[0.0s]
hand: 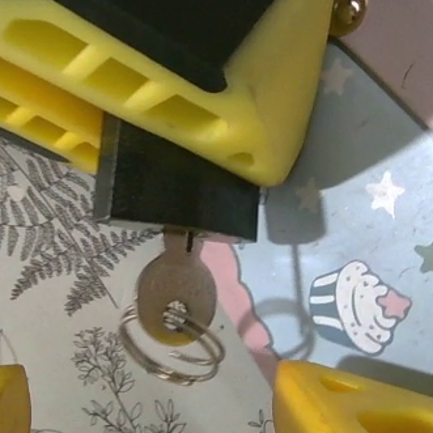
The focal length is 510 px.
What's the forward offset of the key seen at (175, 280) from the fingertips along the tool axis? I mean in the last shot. 2.5cm from the fingertips.
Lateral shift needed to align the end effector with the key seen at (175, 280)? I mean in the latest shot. 0.6cm right.
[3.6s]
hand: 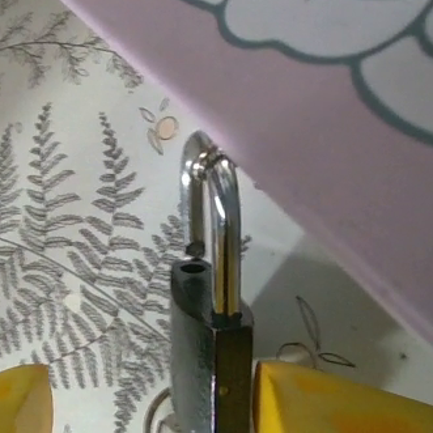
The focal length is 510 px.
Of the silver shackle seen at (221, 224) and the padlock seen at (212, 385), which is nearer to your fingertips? The answer is the padlock.
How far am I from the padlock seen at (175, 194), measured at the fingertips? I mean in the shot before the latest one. Estimated at 3.6cm.
